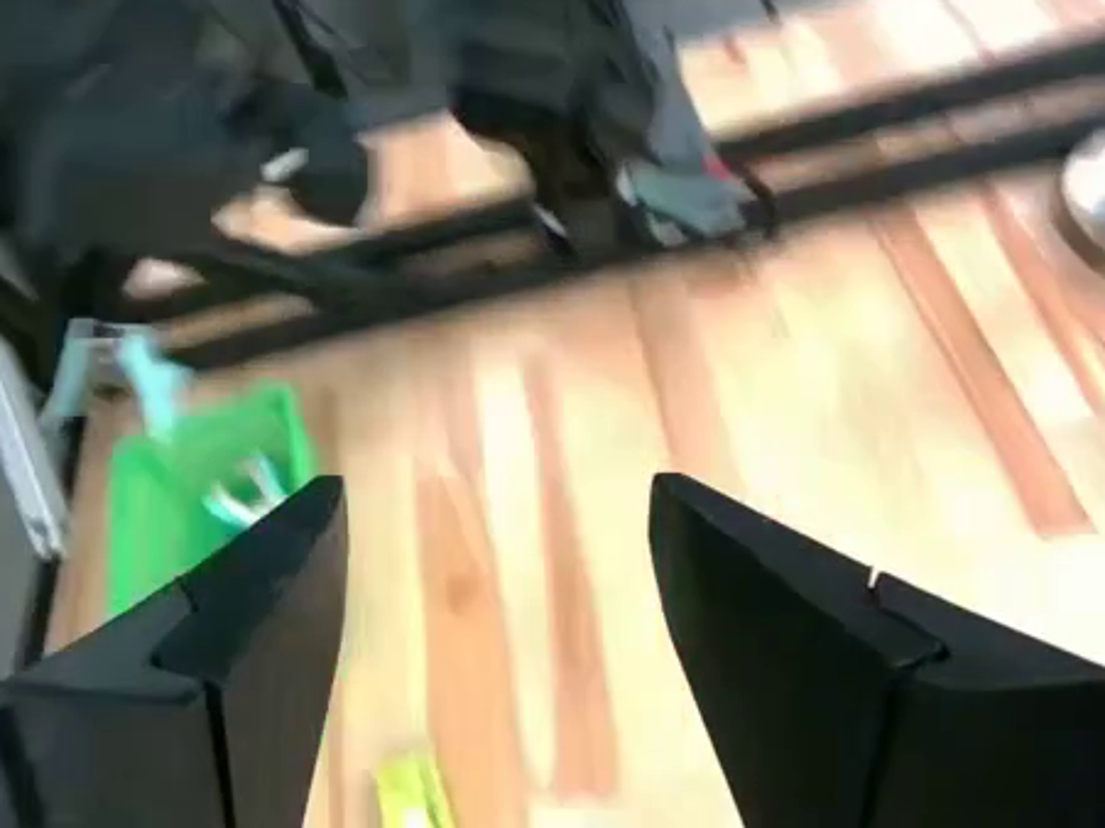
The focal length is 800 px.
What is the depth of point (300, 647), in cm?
7.9
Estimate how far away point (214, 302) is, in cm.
54.8
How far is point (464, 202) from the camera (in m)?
0.53
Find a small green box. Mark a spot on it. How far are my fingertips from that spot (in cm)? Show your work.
Where the fingertips would meet: pixel (519, 518), depth ≈ 10.9 cm
Small green box: pixel (165, 530), depth ≈ 44.3 cm
Ahead = object depth - fingertip depth = 44.3 - 10.9 = 33.4 cm
Right of the fingertips ≈ -16.5 cm
Down from the fingertips ≈ 6.4 cm
Total distance = sqrt(ahead^2 + right^2 + down^2) = sqrt(33.4^2 + (-16.5)^2 + 6.4^2) = 37.8 cm
